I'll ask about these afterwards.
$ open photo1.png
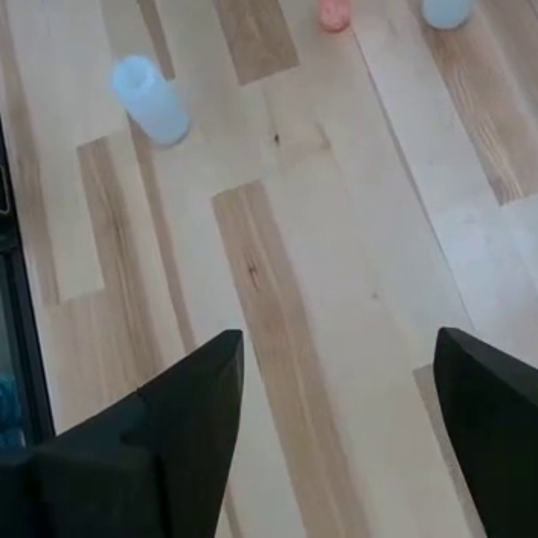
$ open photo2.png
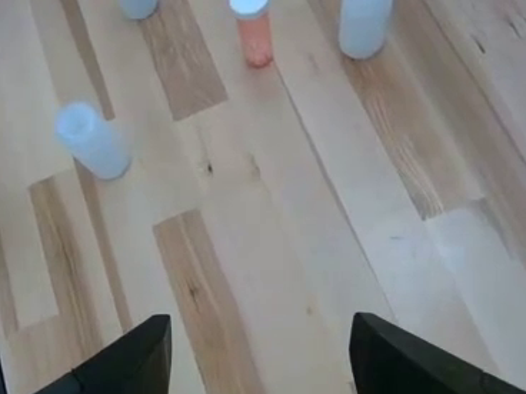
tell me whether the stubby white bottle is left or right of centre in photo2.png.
right
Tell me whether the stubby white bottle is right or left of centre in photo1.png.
right
